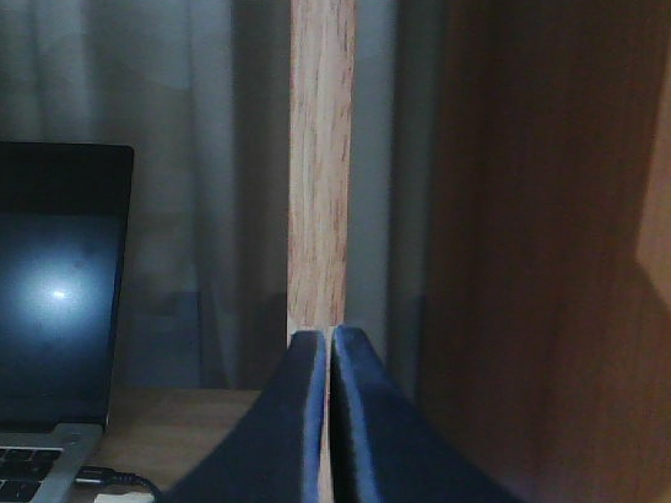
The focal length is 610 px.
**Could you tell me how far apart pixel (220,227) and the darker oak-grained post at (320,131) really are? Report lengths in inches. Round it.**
17 in

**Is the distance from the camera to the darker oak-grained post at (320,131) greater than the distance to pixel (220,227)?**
No

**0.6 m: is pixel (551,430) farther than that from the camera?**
No

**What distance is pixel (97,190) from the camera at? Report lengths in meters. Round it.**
0.50 m

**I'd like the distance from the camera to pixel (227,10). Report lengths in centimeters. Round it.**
56 cm

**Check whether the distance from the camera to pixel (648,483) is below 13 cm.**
No

